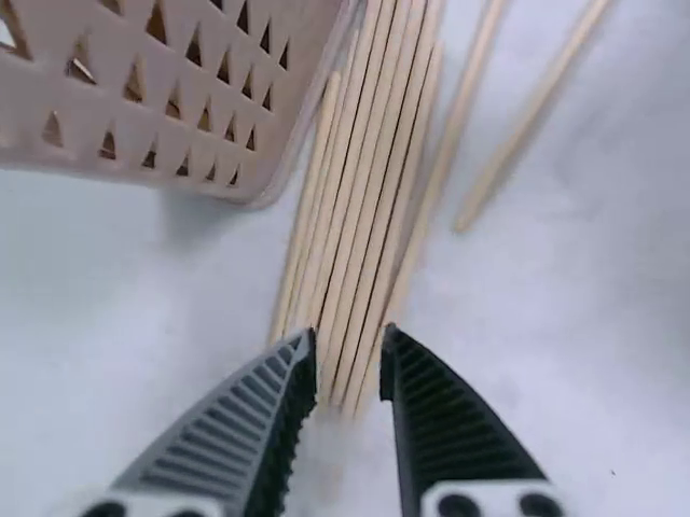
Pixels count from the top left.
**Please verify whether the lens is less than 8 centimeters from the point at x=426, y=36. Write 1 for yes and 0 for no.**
0

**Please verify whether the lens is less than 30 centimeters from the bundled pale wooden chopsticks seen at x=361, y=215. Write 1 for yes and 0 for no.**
1

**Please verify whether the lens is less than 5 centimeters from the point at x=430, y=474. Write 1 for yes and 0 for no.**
0

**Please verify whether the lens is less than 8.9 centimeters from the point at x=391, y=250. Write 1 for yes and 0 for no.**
0

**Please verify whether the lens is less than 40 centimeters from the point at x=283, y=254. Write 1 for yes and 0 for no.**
1

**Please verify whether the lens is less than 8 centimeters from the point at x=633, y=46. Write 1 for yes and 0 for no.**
0

